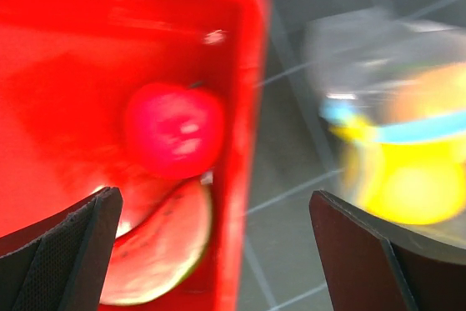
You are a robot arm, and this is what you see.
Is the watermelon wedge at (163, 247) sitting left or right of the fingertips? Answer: left
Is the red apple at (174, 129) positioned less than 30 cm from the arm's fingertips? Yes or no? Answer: yes
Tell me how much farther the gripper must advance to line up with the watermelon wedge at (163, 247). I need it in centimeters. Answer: 4.3 cm
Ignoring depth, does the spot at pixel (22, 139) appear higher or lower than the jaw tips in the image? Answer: higher
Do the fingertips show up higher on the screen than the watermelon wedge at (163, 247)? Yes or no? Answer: yes
